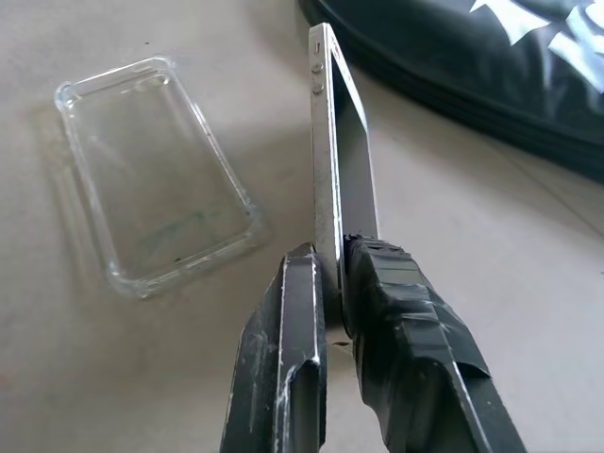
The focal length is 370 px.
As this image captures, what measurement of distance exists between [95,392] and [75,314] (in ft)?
0.10

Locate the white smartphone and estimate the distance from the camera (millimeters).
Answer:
[333,179], 94 millimeters

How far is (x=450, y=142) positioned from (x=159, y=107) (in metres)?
0.14

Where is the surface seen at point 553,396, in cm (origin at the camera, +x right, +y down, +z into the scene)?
(8.4, 5.7, 12.3)

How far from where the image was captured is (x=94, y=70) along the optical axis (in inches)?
7.82

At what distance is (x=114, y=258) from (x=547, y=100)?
0.621 feet

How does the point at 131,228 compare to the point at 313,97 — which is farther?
the point at 131,228

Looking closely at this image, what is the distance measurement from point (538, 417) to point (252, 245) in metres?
0.11

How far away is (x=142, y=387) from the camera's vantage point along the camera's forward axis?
0.12 m

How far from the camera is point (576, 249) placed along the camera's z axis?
15.1 centimetres

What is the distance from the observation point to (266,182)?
16.4 cm

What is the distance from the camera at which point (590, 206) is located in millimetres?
161

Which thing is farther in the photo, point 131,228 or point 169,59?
point 169,59

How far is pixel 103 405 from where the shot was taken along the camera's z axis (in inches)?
4.72

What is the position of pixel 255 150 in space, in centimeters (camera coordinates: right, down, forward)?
(-2.0, -3.5, 17.3)

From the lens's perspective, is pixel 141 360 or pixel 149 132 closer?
pixel 141 360

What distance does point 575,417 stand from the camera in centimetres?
12.0

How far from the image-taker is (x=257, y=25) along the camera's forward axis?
0.715ft
